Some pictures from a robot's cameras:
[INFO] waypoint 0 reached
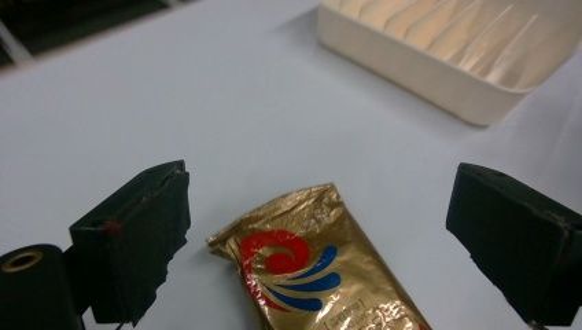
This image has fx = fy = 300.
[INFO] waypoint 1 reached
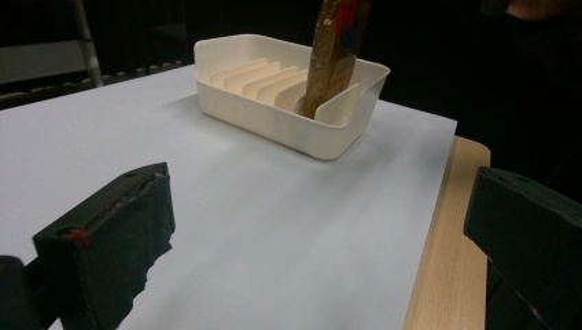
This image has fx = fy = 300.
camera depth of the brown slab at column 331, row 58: 31 cm
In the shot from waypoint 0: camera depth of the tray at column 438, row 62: 26 cm
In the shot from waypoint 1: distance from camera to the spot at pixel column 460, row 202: 34 cm
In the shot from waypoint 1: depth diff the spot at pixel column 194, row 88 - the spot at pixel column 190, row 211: 24 cm
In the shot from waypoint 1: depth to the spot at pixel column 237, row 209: 27 cm
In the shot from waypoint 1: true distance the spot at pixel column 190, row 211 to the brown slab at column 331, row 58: 21 cm
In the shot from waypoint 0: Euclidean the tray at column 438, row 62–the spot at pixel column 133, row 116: 28 cm
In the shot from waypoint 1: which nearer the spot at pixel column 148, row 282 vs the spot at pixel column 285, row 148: the spot at pixel column 148, row 282
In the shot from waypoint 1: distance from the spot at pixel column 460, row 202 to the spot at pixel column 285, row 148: 21 cm
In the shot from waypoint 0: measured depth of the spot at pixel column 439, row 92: 28 cm
